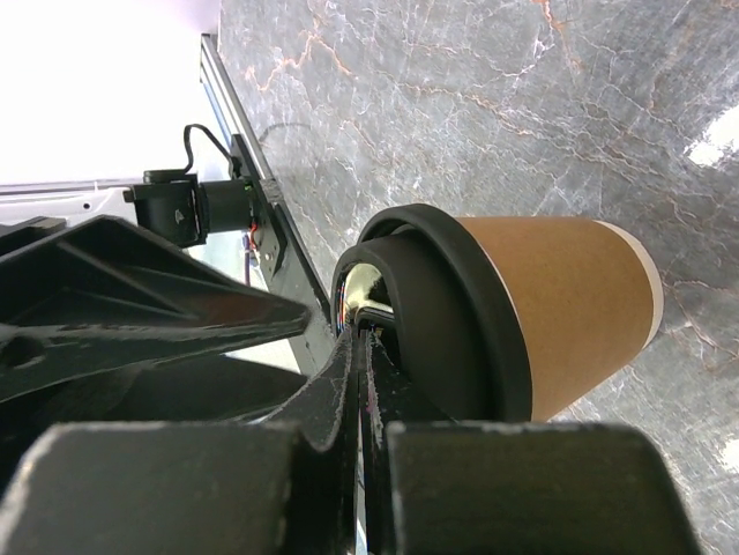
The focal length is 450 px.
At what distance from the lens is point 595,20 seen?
17.0 cm

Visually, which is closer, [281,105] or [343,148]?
[343,148]

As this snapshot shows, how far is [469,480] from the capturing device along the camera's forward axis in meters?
0.032

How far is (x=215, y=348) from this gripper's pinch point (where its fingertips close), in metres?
0.046

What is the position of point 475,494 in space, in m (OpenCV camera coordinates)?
(0.007, 0.015, 0.031)

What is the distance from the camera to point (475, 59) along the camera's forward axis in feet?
0.739

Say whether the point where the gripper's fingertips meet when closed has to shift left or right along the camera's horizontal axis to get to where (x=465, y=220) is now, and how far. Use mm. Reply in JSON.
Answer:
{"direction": "right", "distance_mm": 30}

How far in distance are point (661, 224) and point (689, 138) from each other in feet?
0.099

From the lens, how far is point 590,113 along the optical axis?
0.178 metres

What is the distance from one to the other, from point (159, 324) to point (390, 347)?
0.068 m

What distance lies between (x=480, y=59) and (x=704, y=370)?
16.7 centimetres

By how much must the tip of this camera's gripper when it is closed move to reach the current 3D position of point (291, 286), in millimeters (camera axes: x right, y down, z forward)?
(-84, -12, 364)

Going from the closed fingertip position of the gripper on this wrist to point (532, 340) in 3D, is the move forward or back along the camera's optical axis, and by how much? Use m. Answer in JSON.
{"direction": "back", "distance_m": 0.037}

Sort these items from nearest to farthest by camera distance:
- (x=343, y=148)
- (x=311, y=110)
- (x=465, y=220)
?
1. (x=465, y=220)
2. (x=343, y=148)
3. (x=311, y=110)

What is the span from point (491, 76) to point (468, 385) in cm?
17.0

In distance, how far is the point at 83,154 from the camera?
75.6 centimetres

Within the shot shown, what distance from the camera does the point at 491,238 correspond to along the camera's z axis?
12.2cm

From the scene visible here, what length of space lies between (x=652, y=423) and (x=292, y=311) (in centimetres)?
14.8

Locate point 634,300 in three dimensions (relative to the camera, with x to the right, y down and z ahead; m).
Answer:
(0.088, 0.007, 0.148)

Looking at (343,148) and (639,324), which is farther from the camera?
(343,148)

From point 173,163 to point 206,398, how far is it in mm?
806

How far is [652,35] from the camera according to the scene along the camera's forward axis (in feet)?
0.505

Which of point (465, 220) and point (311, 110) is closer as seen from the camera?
point (465, 220)

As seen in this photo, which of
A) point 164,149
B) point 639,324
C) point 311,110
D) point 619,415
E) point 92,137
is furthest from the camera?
point 164,149

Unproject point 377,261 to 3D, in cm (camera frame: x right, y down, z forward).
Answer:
(0.3, -0.5, 12.3)

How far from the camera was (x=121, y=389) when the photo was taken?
15.4cm

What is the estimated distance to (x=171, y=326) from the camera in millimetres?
133
